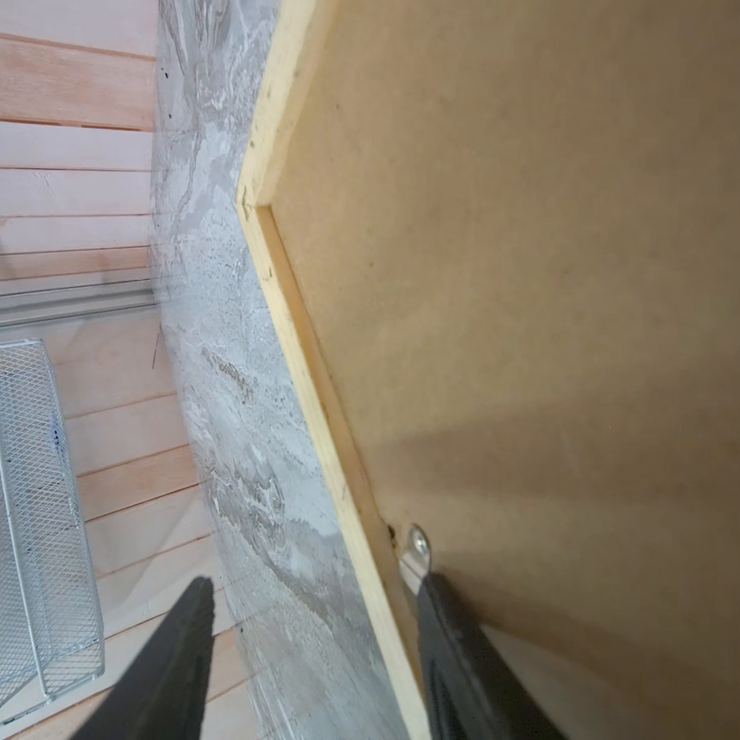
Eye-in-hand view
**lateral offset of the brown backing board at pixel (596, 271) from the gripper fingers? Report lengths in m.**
right: 0.037

